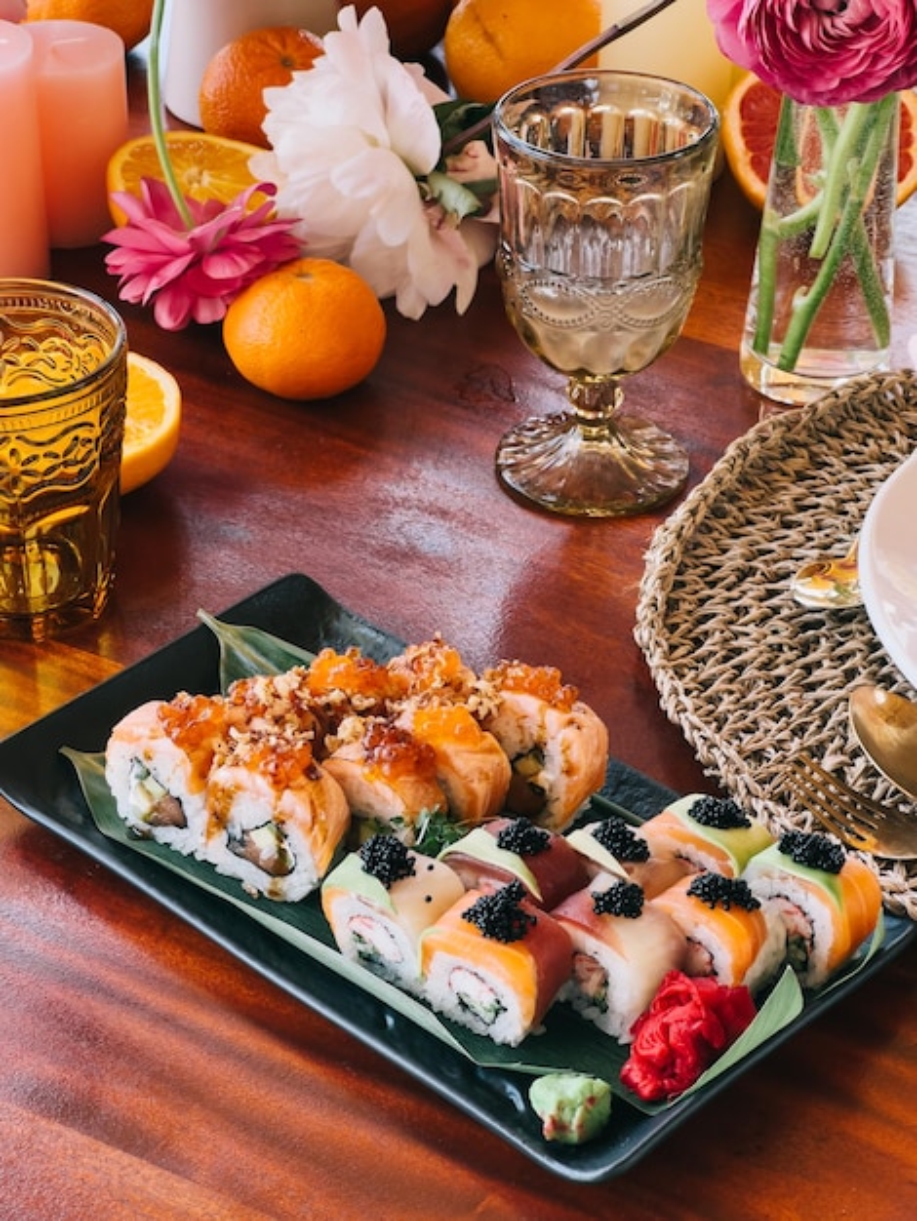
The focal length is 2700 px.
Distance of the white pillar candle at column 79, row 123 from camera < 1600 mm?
yes
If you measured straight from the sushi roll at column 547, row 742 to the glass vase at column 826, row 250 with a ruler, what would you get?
284 mm
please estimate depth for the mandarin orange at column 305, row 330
1054 mm
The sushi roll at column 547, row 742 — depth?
840 mm
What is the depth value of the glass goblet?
983 mm
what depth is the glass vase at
1029 mm
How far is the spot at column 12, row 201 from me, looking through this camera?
1127 mm
